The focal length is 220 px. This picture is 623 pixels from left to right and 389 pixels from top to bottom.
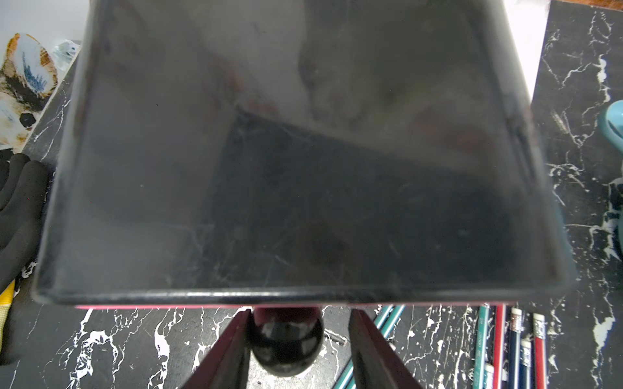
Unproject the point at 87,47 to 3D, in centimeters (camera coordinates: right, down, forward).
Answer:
(-9.2, -6.0, 9.3)

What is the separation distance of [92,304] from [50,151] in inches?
15.30

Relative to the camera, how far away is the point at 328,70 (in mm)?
79

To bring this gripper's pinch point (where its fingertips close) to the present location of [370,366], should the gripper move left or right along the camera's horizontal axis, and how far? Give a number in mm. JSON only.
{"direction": "right", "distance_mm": 23}

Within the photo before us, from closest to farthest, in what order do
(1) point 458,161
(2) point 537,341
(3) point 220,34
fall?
(1) point 458,161, (3) point 220,34, (2) point 537,341

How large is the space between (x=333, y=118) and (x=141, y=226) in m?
0.073

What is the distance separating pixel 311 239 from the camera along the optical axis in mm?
66

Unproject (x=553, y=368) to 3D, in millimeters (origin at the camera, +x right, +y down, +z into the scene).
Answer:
(230, 146, 199)

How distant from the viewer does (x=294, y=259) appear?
6.5 centimetres

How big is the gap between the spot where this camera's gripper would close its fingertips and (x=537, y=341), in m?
0.253

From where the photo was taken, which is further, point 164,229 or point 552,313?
point 552,313

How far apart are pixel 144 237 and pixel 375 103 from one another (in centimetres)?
8.8

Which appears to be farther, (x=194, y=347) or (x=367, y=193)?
(x=194, y=347)

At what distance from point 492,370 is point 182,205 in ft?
0.945

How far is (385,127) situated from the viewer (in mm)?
72

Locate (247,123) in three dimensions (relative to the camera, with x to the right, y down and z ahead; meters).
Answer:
(-0.020, -0.025, 0.078)

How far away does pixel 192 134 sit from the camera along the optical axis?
3.14 inches

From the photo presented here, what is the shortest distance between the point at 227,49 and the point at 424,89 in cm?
7.5

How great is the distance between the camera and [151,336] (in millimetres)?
244

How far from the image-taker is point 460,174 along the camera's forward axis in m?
0.065

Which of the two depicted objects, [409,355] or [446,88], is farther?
[409,355]

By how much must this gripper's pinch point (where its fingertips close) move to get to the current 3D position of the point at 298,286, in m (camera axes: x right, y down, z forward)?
(-0.002, -0.027, -0.032)

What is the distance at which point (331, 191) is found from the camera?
6.9 centimetres

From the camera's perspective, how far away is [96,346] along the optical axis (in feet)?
0.817

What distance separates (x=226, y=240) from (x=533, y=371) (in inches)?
11.80

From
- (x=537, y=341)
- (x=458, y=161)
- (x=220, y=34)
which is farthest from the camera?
(x=537, y=341)

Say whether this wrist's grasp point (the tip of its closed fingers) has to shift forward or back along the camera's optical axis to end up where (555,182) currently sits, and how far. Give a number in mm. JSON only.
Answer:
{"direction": "forward", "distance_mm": 135}
